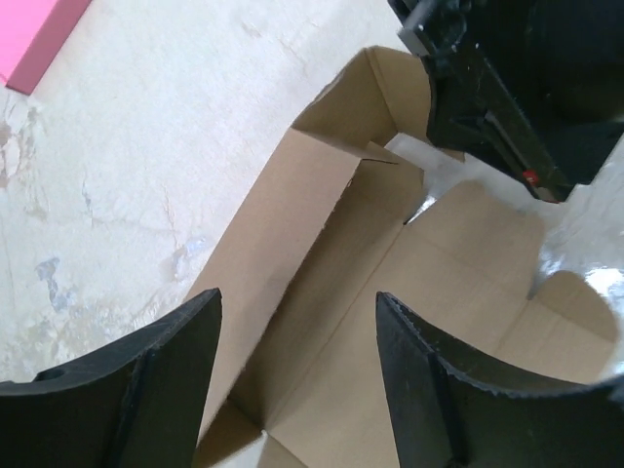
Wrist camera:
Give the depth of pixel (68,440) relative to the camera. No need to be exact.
Pixel (68,440) sits about 57 millimeters away.
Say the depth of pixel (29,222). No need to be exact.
Somewhere near 388 millimeters.
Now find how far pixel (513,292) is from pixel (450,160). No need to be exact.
Approximately 98 millimeters.
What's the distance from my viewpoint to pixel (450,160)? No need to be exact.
Approximately 266 millimeters.
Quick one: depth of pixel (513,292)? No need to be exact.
The camera is 247 millimeters from pixel (513,292).
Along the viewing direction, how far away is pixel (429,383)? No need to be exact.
80 millimeters from the camera.
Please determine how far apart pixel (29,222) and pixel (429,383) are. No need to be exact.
roughly 448 millimeters
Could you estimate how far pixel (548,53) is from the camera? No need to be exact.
Its depth is about 103 millimeters.
